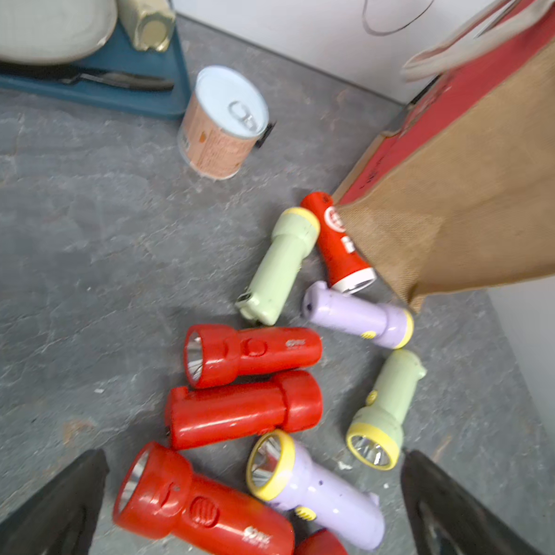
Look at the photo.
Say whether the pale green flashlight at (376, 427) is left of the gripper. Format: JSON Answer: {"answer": false}
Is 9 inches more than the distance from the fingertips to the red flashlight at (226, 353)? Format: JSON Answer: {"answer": true}
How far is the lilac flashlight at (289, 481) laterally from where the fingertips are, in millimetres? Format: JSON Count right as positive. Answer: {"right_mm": 26}
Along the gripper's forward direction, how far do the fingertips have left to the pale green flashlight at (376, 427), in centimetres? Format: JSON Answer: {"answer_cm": 13.2}
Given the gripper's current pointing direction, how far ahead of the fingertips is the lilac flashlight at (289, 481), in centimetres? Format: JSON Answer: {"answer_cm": 7.6}
